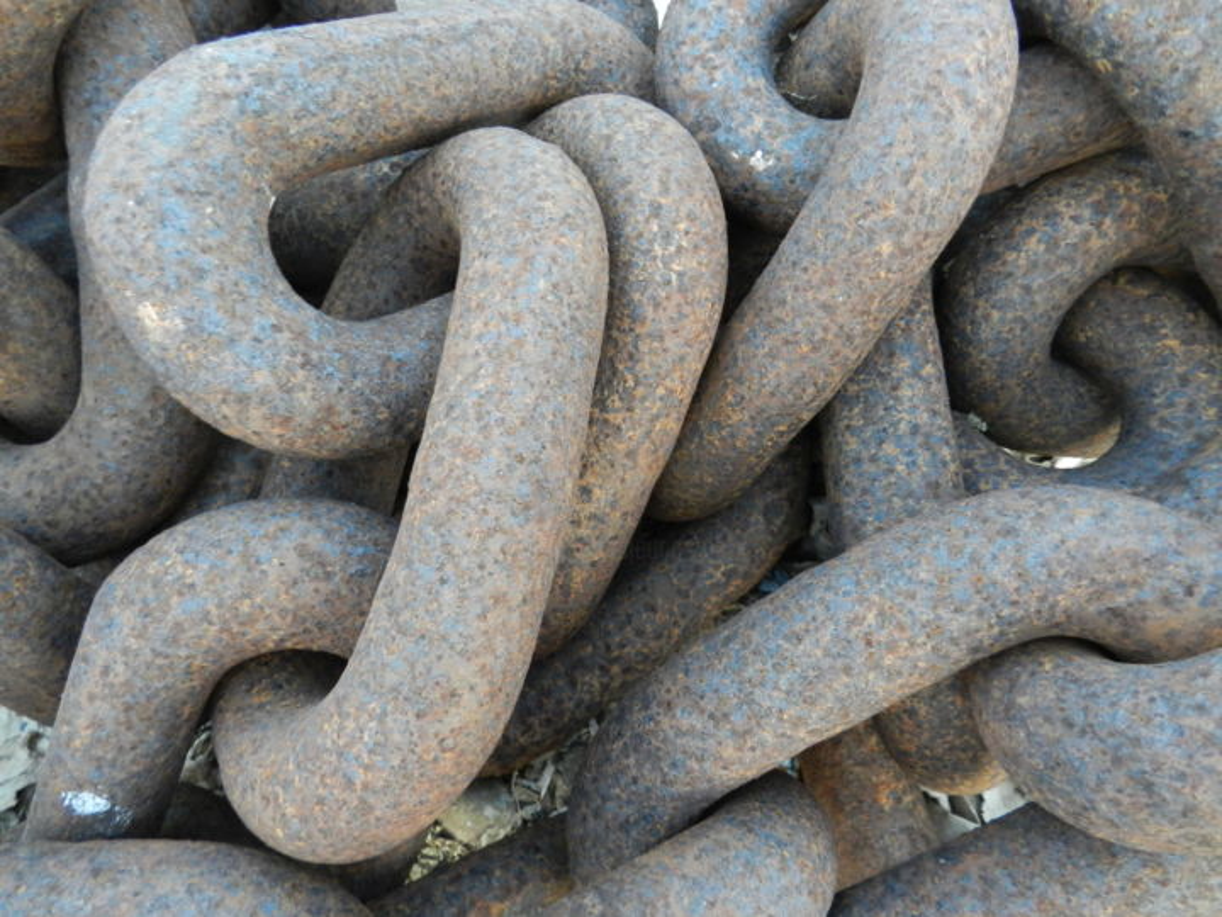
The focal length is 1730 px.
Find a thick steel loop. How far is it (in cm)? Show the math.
Position in the image: (1041, 292)
Edges: (990, 432), (1115, 153)
Apparent size = √((1115 - 990)² + (432 - 153)²) = 306 px
Real size ≈ 17.6 cm
Distance from the camera = focal length × real size / apparent size = 1730 × 17.6 / 306 = 99.5 cm
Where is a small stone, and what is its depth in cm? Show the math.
Position in the image: (482, 814)
Edges: (445, 829), (513, 800)
Apparent size = √((513 - 445)² + (829 - 800)²) = 74 px
Real size ≈ 4.3 cm
Distance from the camera = focal length × real size / apparent size = 1730 × 4.3 / 74 = 100.5 cm
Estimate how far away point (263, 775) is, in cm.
83.9
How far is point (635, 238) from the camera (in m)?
0.888
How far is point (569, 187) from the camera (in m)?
0.876
